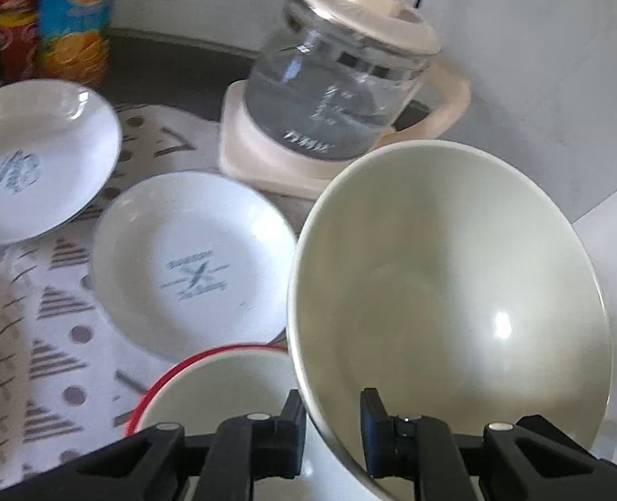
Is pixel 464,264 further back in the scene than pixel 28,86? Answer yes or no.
No
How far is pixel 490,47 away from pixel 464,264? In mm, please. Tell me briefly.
About 426 mm apart.
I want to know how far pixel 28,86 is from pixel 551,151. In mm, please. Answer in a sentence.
I get 781 mm.
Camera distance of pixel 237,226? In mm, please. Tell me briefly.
Somewhere near 369 mm.
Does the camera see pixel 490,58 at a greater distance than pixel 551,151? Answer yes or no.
No
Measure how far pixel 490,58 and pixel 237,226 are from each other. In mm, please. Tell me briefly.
About 405 mm apart.
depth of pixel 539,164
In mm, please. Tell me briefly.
Maybe 678 mm.
